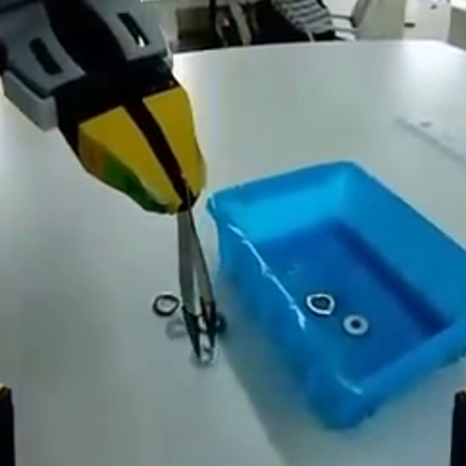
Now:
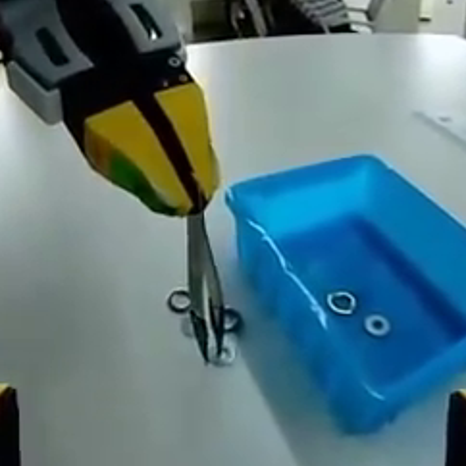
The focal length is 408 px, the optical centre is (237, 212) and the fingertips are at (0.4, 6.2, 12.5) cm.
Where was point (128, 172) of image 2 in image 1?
[120, 173]
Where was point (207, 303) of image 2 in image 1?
[197, 299]
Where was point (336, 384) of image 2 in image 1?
[315, 381]
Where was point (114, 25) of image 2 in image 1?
[103, 35]
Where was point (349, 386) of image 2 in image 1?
[328, 382]
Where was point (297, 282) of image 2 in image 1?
[277, 284]
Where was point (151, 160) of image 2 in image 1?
[141, 162]
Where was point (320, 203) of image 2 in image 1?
[299, 209]
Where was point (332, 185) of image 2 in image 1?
[311, 192]
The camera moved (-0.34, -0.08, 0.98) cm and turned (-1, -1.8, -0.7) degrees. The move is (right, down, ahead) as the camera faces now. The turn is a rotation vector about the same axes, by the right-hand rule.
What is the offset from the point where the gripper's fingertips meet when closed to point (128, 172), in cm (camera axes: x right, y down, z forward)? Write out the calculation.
In image 1: (120, 173)
Lens distortion: small
With the camera's turn undone = (120, 173) rotated by (1, 1.8, 0.7) degrees = (134, 165)
Parallax in y = 165 − 172 = -7 px, too small to triangulate
Depth by eye ≈ 14.2 cm
Right of the camera ≈ -3.9 cm
Down from the camera ≈ -1.5 cm
Offset = (right, down, depth) − fingertips = (-3.9, -1.5, 14.2) − (0.4, 6.2, 12.5) = (-4.3, -7.7, 1.7) cm
Is that point where the fingertips would close? no
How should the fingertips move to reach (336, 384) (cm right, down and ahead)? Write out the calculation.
In image 1: (315, 381)
Lens distortion: too large to triangulate
Depth by eye ≈ 17.7 cm
Right of the camera ≈ 4.6 cm
Down from the camera ≈ 8.1 cm
Offset = (right, down, depth) − fingertips = (4.6, 8.1, 17.7) − (0.4, 6.2, 12.5) = (4.2, 1.9, 5.2) cm
Is that point where the fingertips would close? no
